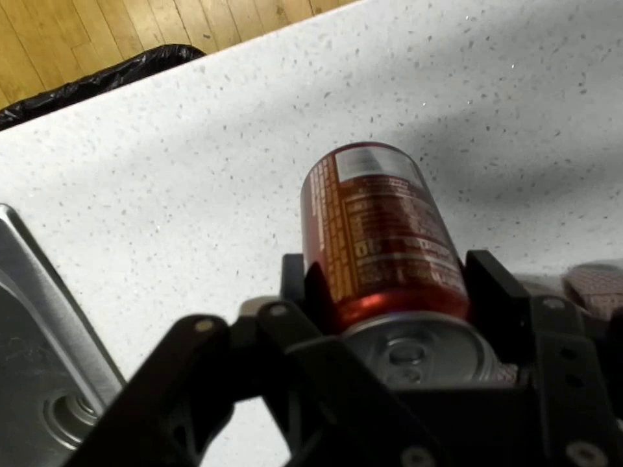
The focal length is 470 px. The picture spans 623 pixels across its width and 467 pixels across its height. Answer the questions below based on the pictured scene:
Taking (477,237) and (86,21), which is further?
(86,21)

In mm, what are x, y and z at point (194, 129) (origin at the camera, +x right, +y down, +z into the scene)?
(-71, -63, 283)

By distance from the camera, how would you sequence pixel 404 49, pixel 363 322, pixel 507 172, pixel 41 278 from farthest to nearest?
pixel 41 278
pixel 507 172
pixel 404 49
pixel 363 322

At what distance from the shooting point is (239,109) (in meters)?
0.274

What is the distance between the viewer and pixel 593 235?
11.21 inches

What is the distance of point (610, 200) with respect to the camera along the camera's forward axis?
0.274m

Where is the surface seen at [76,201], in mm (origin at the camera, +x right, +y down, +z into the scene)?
(-159, -22, 316)

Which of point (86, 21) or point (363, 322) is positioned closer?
point (363, 322)

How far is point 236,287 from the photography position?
1.087 ft

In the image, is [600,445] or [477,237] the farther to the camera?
[477,237]

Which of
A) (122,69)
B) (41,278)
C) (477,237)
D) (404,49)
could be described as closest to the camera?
(404,49)

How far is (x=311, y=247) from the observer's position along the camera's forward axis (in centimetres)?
16.5

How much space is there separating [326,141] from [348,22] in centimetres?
6.5

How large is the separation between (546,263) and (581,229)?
0.028 meters

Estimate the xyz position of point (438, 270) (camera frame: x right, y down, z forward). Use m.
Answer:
(0.037, 0.011, 0.141)

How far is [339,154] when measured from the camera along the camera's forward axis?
192 millimetres

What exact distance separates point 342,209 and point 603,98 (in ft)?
0.581

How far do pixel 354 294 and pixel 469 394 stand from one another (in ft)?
0.160

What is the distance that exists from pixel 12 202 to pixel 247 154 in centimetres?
17.4

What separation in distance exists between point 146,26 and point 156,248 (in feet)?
3.199

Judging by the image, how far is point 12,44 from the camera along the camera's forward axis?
1.166 metres

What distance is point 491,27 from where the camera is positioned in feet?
0.790

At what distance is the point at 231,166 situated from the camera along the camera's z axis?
0.954 ft
